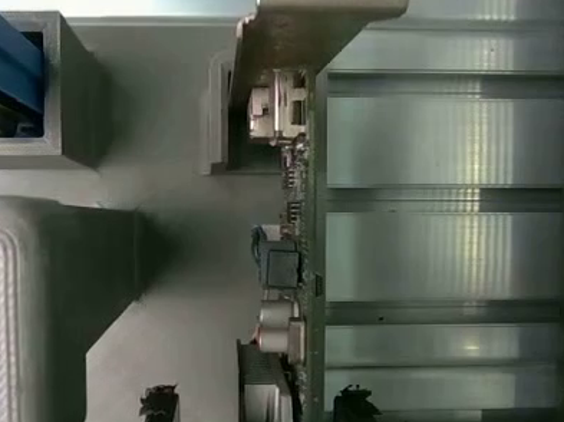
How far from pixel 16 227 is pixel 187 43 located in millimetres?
152

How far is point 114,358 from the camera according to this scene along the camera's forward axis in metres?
0.186

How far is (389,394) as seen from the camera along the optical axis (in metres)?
0.201

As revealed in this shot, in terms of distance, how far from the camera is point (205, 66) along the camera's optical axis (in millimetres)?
190

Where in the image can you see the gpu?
[297, 213]

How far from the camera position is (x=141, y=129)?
18.8cm

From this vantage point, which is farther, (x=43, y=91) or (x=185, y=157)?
(x=185, y=157)

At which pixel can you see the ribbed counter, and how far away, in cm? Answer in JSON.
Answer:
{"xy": [442, 135], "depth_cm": 20.2}

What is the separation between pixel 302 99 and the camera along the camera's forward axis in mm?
115

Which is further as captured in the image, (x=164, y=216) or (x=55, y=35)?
(x=164, y=216)

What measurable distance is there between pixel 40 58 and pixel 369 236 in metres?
0.119

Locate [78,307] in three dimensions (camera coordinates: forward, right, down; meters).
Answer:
(0.064, -0.024, 0.011)

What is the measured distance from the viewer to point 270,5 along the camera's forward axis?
72 mm

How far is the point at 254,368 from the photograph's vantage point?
0.435 ft

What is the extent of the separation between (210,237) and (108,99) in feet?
0.188

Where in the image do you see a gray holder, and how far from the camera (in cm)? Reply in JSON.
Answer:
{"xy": [218, 147], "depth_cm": 15.1}

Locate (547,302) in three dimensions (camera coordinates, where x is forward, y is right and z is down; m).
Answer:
(0.205, 0.092, 0.032)

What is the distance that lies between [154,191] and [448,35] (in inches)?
4.47

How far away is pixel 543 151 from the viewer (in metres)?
0.205
